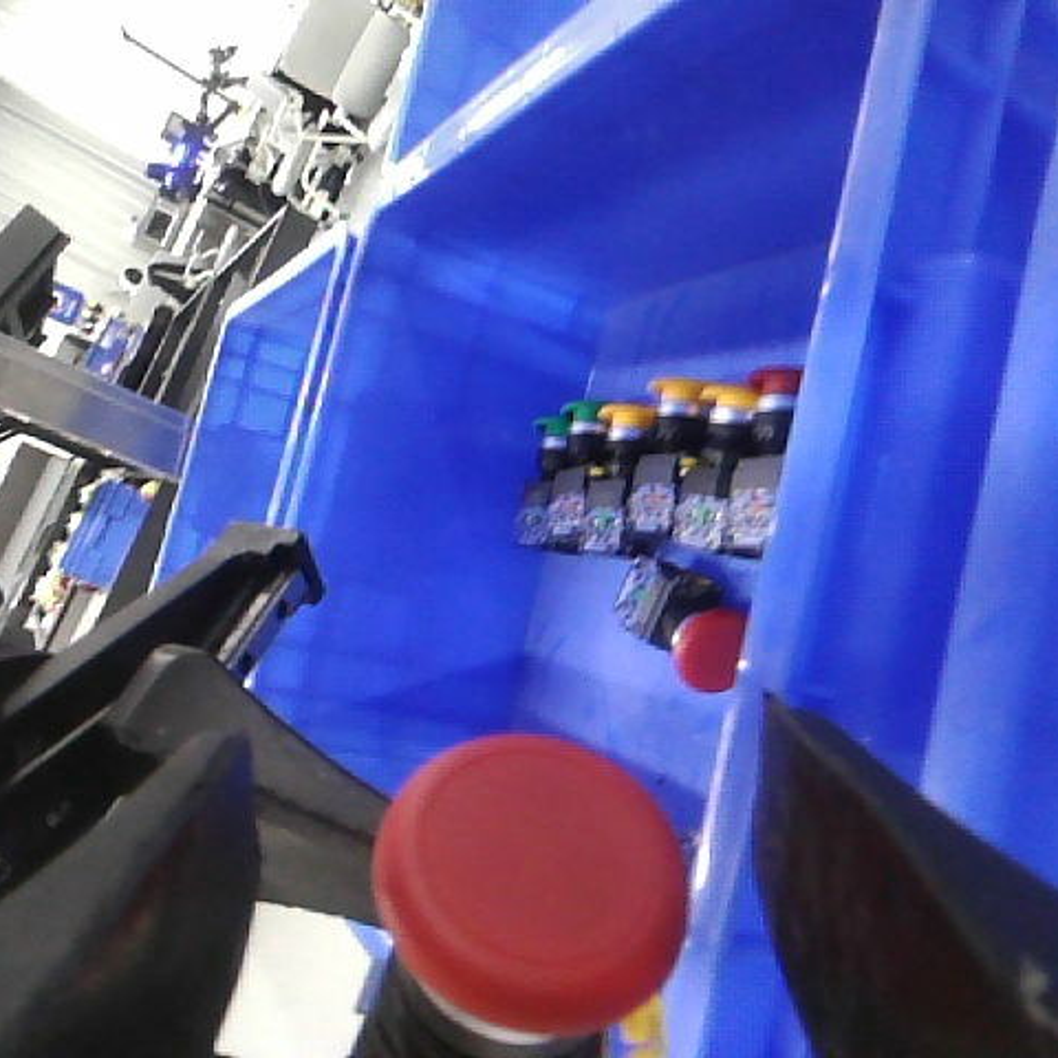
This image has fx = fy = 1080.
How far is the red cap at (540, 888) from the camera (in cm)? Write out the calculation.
True span ≈ 3.6 cm
Endpoints: (388, 812), (676, 956)
Apparent span = √((676 − 388)² + (956 − 812)²) = 322 px
Depth = focal length × true span ÷ apparent span = 1080 × 3.6 ÷ 322 = 12.1 cm
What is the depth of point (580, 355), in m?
0.660
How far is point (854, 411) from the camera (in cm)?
21.5
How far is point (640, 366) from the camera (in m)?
0.611
